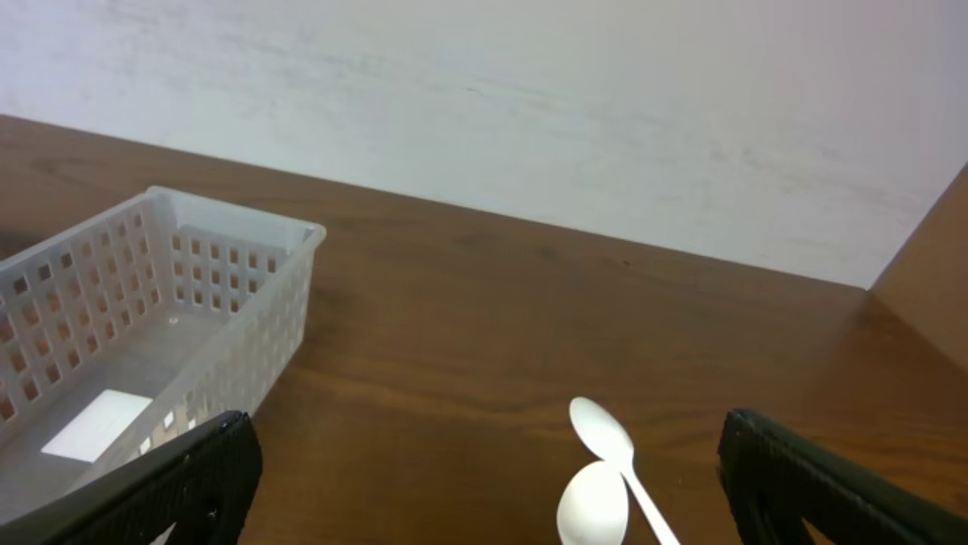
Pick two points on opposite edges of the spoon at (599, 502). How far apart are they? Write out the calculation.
Actual size ≈ 3.9 cm
Opposite edges: (560, 502), (626, 502)
Apparent size = 626 - 560 = 66 px
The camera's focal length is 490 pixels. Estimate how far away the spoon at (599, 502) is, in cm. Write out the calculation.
Distance from the camera = focal length × actual size / apparent size = 490 × 3.9 / 66 = 29.0 cm
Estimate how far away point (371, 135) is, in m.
0.58
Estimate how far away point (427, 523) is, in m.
0.26
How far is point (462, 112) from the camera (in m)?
0.57
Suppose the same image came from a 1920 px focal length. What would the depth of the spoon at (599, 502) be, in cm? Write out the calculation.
Distance from the camera = focal length × actual size / apparent size = 1920 × 3.9 / 66 = 113.5 cm
